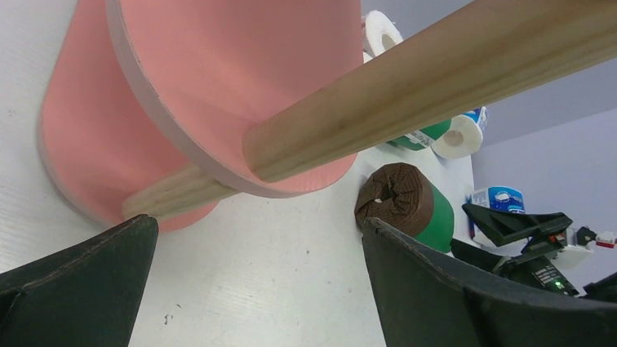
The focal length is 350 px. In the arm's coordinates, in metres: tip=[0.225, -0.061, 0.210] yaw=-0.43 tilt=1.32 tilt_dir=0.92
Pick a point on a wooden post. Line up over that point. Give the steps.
Wooden post: at (534, 32)
Where the gripper would land: (105, 265)
Error right in the picture: about 0.003 m
Error up in the picture: about 0.030 m
Picture right, in the arm's axes = (cos(yaw), sin(yaw)) = (cos(-0.43), sin(-0.43)) = (0.909, -0.417)
Picture up, in the arm's axes = (-sin(yaw), cos(yaw)) = (0.417, 0.909)
Move = error right * picture right + error up * picture up = 0.003 * (0.909, -0.417) + 0.030 * (0.417, 0.909) = (0.015, 0.026) m
Target = tip + move = (0.225, -0.061) + (0.015, 0.026) = (0.240, -0.035) m
Length of the move = sqrt(0.015^2 + 0.026^2) = 0.030 m
Lined up before the move (within 0.02 m)? 0.030 >= 0.02, so no
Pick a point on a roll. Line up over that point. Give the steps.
Roll: at (400, 198)
Where the gripper would land: (105, 265)
Error right in the picture: about 0.352 m
Error up in the picture: about 0.115 m
Picture right, in the arm's axes = (cos(yaw), sin(yaw)) = (cos(-0.43), sin(-0.43)) = (0.909, -0.417)
Picture up, in the arm's axes = (-sin(yaw), cos(yaw)) = (0.417, 0.909)
Move = error right * picture right + error up * picture up = 0.352 * (0.909, -0.417) + 0.115 * (0.417, 0.909) = (0.368, -0.042) m
Target = tip + move = (0.225, -0.061) + (0.368, -0.042) = (0.593, -0.103) m
Length of the move = sqrt(0.368^2 + (-0.042)^2) = 0.370 m
Lined up before the move (within 0.02 m)? 0.370 >= 0.02, so no
